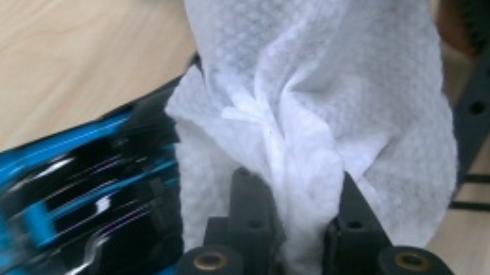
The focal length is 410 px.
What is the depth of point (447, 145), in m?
0.099
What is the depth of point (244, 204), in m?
0.082
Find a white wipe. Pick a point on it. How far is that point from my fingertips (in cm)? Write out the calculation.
Where the fingertips would meet: at (283, 198), depth ≈ 11.4 cm
White wipe: at (321, 87), depth ≈ 10.5 cm
Forward = object depth - fingertip depth = 10.5 - 11.4 = -0.9 cm
Right of the fingertips ≈ 0.9 cm
Down from the fingertips ≈ -2.9 cm
Straight-line distance = √(forward² + right² + down²) = √((-0.9)² + 0.9² + (-2.9)²) = 3.2 cm
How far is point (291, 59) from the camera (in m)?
0.102
